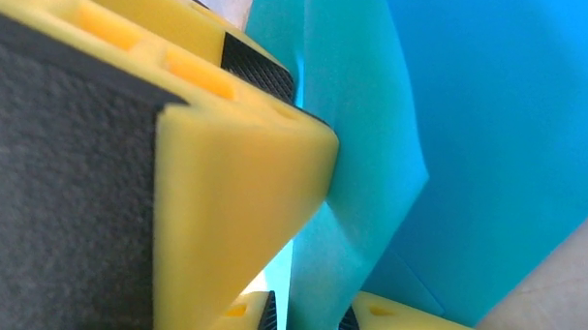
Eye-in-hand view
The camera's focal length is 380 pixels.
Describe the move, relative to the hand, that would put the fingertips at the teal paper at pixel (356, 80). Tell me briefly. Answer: I'd say 0.8 cm right, 5.7 cm up and 0.1 cm back.
